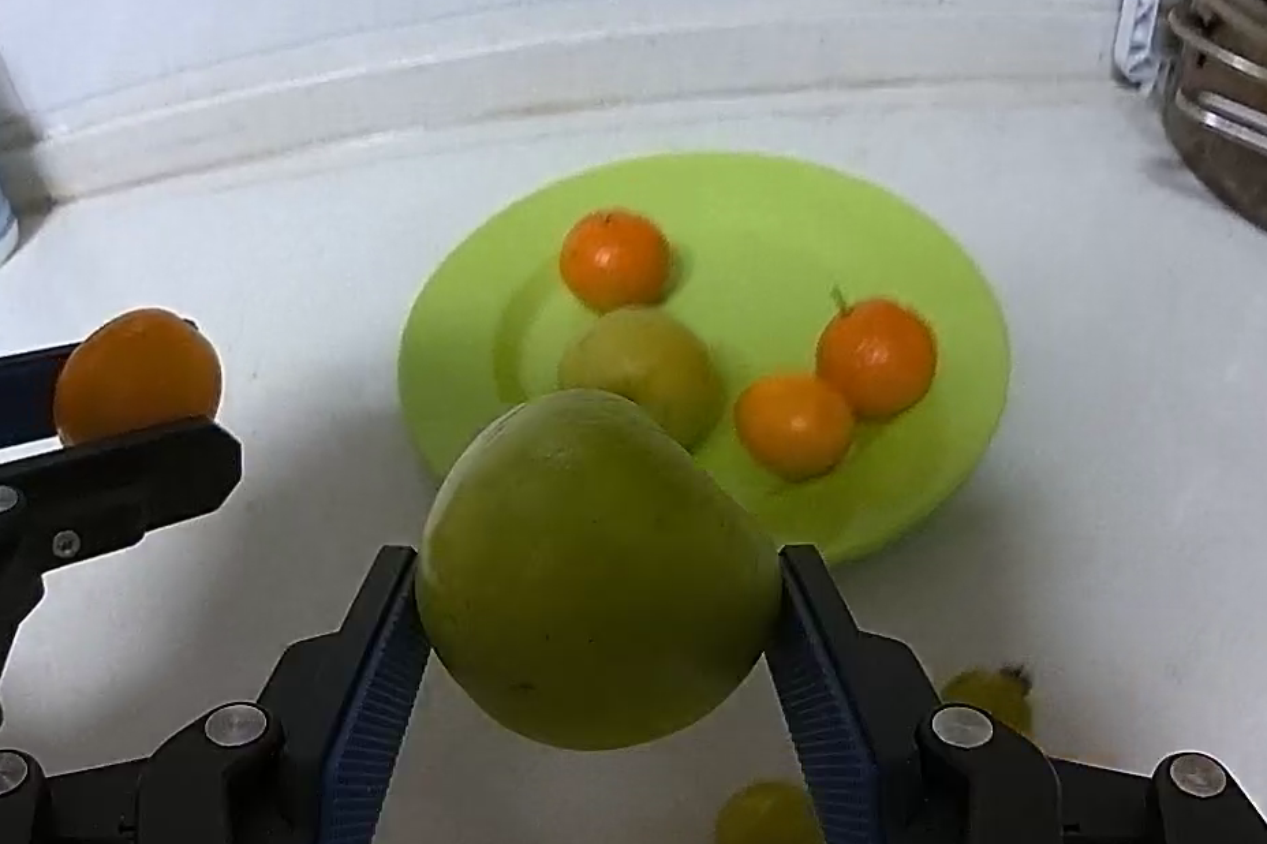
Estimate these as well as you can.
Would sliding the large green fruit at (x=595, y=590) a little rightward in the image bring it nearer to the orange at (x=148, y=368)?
no
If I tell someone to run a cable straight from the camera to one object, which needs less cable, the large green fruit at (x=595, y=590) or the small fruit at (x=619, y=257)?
the large green fruit
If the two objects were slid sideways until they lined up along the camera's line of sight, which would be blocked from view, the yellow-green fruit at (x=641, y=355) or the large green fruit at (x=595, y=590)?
the yellow-green fruit
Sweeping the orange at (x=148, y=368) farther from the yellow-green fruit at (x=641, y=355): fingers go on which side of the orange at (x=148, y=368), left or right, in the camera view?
right
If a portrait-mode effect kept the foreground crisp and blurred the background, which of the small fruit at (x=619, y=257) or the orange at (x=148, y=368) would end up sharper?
the orange
